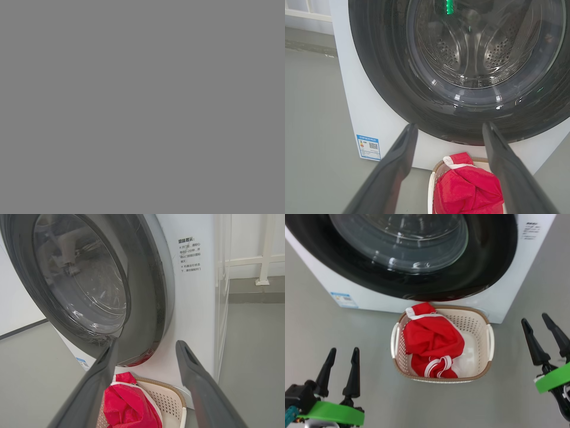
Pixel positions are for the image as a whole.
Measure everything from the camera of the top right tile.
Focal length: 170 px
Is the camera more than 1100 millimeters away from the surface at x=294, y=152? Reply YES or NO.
NO
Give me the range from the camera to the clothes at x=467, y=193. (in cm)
Roughly 43.1 centimeters
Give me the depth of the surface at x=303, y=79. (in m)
Roughly 0.874 meters
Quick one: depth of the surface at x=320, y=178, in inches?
Roughly 20.5 inches
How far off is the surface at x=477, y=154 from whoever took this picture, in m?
Roughly 0.491 meters
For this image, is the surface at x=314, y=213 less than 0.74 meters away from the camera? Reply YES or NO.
YES
